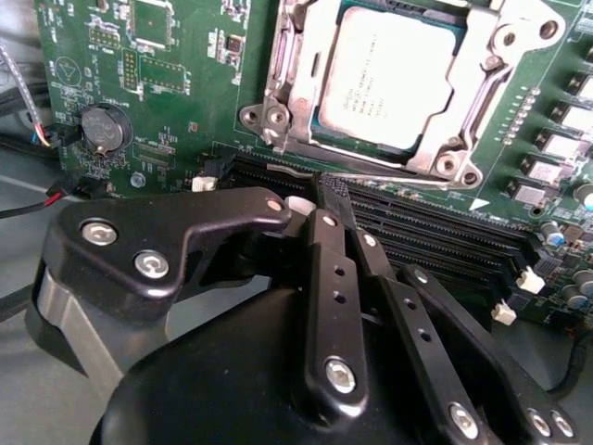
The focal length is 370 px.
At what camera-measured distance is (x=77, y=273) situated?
68 millimetres

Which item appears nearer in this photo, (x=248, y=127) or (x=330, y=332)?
(x=330, y=332)

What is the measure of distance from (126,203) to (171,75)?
0.091 meters

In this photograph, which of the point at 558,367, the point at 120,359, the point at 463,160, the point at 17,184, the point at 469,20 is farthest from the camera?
the point at 17,184

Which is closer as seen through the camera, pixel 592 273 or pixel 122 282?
pixel 122 282

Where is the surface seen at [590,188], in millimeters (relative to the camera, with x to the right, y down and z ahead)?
(113, -12, 138)

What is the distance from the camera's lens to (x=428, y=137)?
138 mm

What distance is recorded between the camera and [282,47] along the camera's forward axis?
0.132 meters

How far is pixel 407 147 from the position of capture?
141 millimetres

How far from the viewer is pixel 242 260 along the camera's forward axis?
0.111 metres

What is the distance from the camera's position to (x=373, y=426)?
0.066 meters

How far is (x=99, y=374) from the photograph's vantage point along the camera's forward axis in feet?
0.214

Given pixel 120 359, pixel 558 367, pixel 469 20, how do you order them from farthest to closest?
pixel 558 367, pixel 469 20, pixel 120 359

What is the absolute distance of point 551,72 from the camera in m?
0.125

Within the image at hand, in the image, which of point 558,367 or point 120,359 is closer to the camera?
point 120,359

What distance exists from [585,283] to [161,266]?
17.5 cm

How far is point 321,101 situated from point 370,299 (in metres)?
0.077

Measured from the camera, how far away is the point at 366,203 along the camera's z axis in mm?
162

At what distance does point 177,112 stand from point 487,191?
0.137 metres

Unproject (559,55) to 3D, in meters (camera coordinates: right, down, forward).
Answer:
(0.089, -0.056, 0.122)

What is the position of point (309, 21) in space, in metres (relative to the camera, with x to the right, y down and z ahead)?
(0.005, -0.068, 0.125)

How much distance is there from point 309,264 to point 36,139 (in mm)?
142

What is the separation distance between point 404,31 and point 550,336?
161mm
